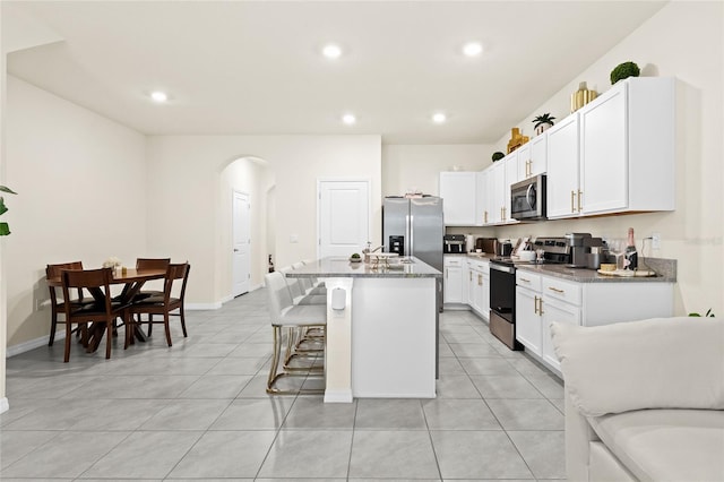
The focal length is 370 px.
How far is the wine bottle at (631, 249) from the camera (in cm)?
271.7
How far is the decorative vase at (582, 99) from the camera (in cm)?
313.1
